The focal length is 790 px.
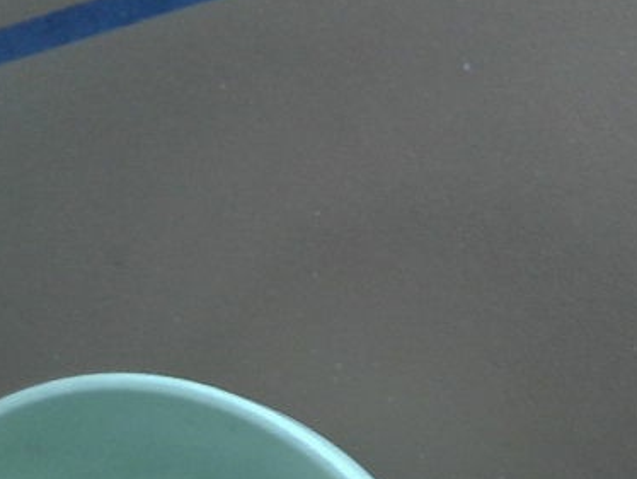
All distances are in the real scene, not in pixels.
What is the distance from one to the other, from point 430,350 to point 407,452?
2.6cm

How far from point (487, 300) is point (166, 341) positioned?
0.085 m

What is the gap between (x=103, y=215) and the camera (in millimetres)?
219

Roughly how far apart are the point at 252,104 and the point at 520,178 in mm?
72

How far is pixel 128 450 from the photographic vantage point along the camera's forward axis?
187 millimetres

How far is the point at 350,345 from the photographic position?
19.6cm

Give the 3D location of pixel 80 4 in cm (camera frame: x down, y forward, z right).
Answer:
(-6.5, 22.8, -6.5)

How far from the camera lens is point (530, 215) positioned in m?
0.187

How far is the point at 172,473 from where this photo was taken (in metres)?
0.189

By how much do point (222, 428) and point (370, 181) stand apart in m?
0.071

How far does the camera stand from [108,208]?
0.219 metres

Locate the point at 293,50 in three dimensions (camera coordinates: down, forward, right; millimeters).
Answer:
(-49, 209, -6)

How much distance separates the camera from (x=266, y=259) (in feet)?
0.673

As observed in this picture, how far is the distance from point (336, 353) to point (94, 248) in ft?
0.241

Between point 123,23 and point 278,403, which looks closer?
point 278,403

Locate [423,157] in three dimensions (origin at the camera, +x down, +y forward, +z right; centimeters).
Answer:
(-2.0, 19.6, 2.6)

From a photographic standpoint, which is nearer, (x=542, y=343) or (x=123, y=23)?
(x=542, y=343)

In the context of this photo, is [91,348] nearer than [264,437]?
No

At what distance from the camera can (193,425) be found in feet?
0.606

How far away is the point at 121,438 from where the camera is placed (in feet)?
0.608

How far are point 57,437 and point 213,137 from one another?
0.085 m
